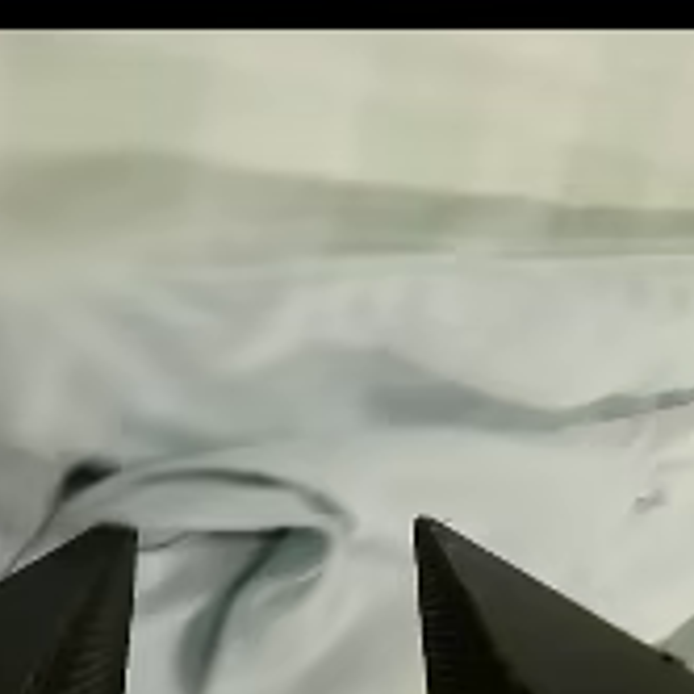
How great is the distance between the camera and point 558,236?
28.8 centimetres

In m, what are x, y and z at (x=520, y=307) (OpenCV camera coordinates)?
(0.049, -0.011, 0.291)

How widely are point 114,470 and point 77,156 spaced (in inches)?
2.85

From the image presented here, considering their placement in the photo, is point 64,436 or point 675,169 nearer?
point 64,436

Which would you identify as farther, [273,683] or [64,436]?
[273,683]

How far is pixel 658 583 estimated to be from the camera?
0.43m

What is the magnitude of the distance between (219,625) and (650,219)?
17.7 cm

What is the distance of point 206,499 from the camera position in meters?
0.24

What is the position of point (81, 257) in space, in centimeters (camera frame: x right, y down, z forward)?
(-5.1, -1.7, 19.3)

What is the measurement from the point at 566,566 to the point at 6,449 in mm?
238

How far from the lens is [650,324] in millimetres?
341

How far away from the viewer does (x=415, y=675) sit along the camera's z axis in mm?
335

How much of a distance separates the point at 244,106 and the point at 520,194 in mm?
95

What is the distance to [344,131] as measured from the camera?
0.22m

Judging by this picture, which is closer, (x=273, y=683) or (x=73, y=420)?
(x=73, y=420)

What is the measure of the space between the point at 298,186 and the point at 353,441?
78 millimetres

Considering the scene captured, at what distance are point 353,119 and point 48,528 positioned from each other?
4.39 inches

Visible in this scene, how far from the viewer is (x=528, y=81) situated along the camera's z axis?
255 mm

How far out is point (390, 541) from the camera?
0.30m

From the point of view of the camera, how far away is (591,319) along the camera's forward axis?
0.32 meters

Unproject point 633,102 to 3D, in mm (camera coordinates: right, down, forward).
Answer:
(79, -68, 286)
